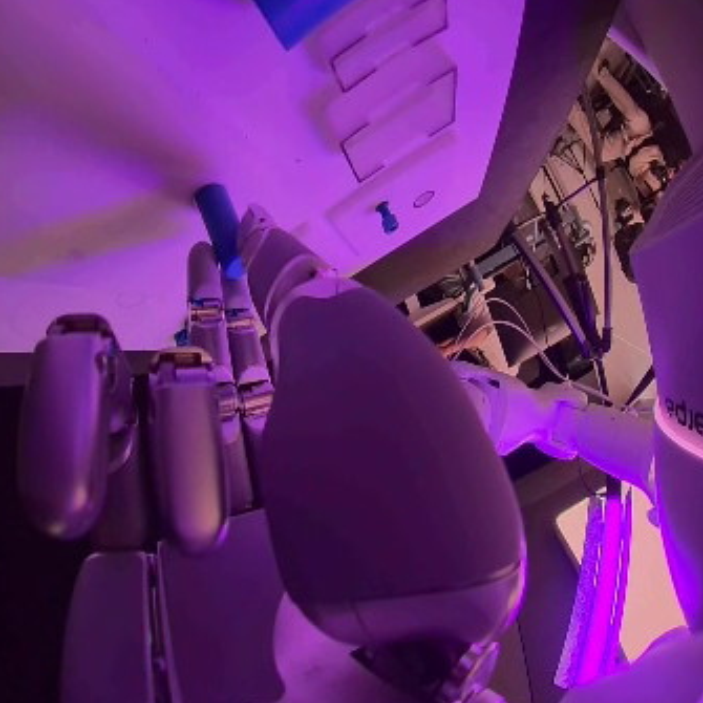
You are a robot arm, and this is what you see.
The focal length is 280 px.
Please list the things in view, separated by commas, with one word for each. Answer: Hand, cylinder, table, cables, arm
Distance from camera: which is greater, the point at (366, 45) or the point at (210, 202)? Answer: the point at (210, 202)
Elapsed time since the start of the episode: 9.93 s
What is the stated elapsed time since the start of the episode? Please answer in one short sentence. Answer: The stated elapsed time is 9.93 s.
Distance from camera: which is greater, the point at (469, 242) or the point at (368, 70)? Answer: the point at (469, 242)
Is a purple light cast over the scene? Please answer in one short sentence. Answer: Yes, a purple light is cast over the scene.
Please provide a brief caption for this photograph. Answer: Robotic hand gripping a blue cylinder
